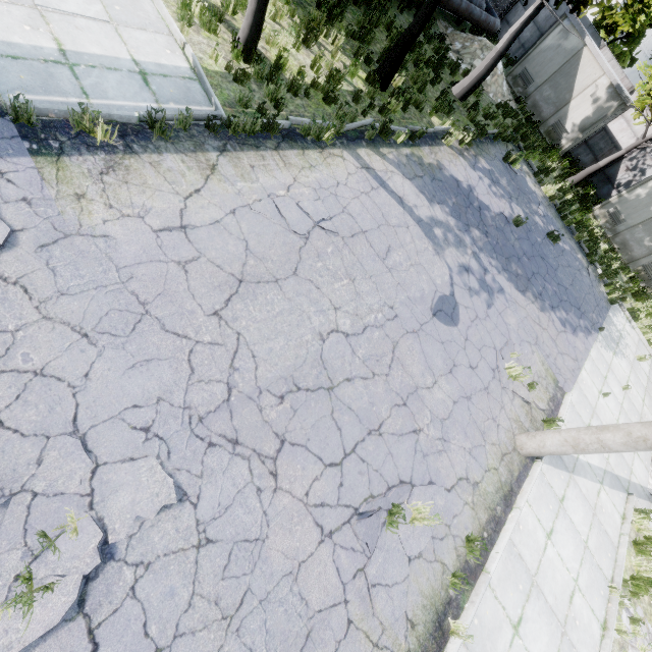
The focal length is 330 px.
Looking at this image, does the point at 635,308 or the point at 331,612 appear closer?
the point at 331,612

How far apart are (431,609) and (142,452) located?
180 inches

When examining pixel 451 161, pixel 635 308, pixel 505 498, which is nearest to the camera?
pixel 505 498

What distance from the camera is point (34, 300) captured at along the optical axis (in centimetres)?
354

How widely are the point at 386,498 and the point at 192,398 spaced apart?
3.20 m

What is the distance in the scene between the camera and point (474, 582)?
17.2ft

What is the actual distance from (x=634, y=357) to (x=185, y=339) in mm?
17071

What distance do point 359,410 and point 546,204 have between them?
48.1 feet

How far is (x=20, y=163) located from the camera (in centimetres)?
395

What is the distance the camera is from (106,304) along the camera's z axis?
12.8 ft

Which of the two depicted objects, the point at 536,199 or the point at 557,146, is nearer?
the point at 536,199

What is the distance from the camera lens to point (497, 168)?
41.9ft

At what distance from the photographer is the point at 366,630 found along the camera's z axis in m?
4.13

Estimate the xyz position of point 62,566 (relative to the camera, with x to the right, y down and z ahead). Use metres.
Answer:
(-2.37, 2.17, 2.93)

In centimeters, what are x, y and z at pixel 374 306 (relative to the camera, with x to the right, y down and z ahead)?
(94, -39, 632)

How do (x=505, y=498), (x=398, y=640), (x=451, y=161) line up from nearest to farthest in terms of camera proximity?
(x=398, y=640) → (x=505, y=498) → (x=451, y=161)

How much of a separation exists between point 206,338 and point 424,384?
409 cm

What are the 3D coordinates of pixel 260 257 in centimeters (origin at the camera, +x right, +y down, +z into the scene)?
(-107, -112, 532)

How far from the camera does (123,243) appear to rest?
13.9 feet

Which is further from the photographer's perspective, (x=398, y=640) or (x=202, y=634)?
(x=398, y=640)

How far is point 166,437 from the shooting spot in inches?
147

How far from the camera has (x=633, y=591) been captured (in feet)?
24.0

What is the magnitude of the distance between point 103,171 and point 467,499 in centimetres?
772
